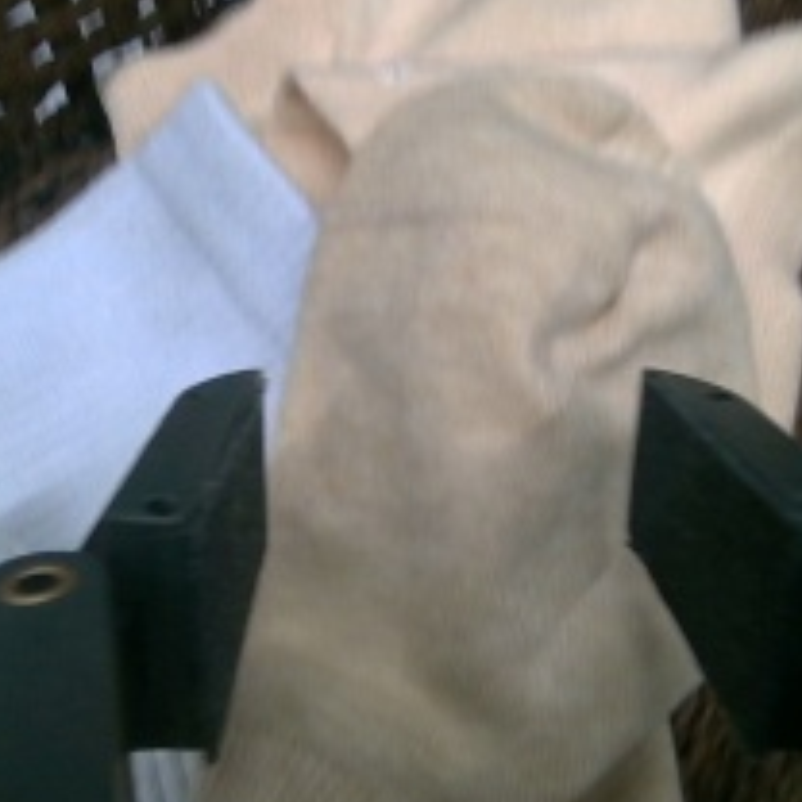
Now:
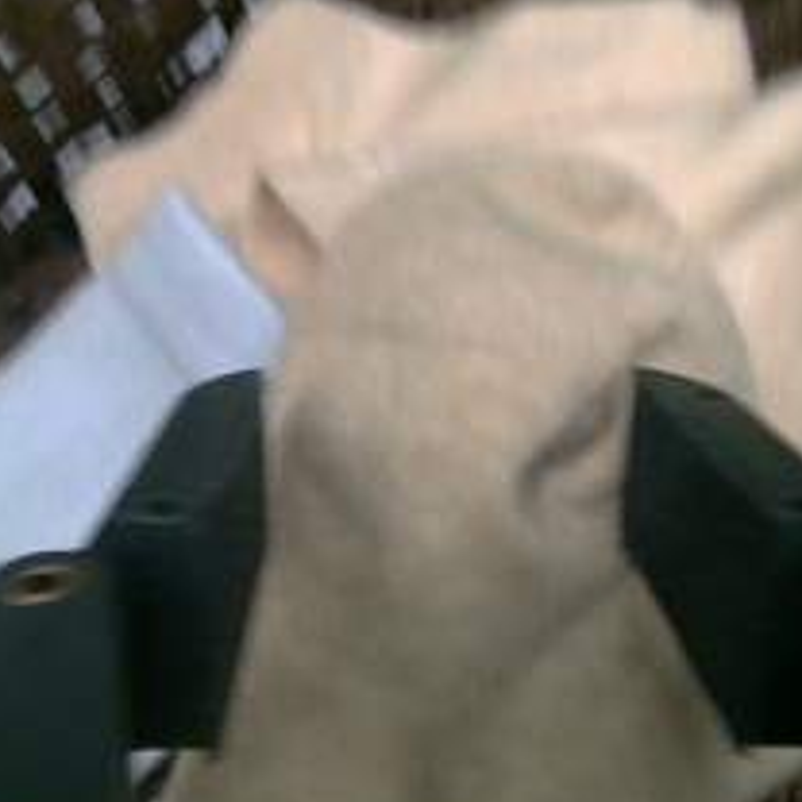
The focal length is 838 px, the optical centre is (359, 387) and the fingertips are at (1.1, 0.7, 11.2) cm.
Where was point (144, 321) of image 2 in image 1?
[167, 199]
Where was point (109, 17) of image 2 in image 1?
out of view
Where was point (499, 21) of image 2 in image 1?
out of view
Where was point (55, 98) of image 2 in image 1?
out of view
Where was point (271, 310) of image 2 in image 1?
[292, 194]
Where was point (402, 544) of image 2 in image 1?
[424, 398]
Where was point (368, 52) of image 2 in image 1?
out of view
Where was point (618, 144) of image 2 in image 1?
[617, 73]
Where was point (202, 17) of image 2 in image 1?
out of view
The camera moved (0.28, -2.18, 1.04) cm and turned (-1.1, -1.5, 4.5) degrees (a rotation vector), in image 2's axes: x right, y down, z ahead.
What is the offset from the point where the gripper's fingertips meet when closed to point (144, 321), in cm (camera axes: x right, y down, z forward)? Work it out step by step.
In image 1: (167, 199)
Lens distortion: small
With the camera's turn undone = (167, 199) rotated by (1.1, 1.5, -4.5) degrees = (174, 198)
Disparity in y = 198 − 321 = -123 px
Pixels from centre = 198 − 387 = -189 px
Depth = (focal length × move down − pixels from centre × move ahead) / disparity = (838 × (-2.18) − (-189) × 1.04) / (-123) = (-1826.84 − (-196.56)) / (-123) = -1630.28 / (-123) = 13.3 cm
Right of the camera = (x − centre x) × depth / focal length = (144 − 359) × 13.3 / 838 = -3.4 cm
Down from the camera = (y − centre y) × depth / focal length = (321 − 387) × 13.3 / 838 = -1.0 cm
Offset = (right, down, depth) − fingertips = (-3.4, -1.0, 13.3) − (1.1, 0.7, 11.2) = (-4.5, -1.7, 2.1) cm
Between the fingers? no
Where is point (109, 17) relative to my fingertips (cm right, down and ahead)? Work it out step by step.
In image 1: out of view, so can't triangulate
Depth ≈ 14.3 cm
Right of the camera = (x − centre x) × depth / focal length = (109 − 359) × 14.3 / 838 = -4.3 cm
Down from the camera = (y − centre y) × depth / focal length = (17 − 387) × 14.3 / 838 = -6.3 cm
Offset = (right, down, depth) − fingertips = (-4.3, -6.3, 14.3) − (1.1, 0.7, 11.2) = (-5.4, -7.0, 3.1) cm
Between the fingers? no
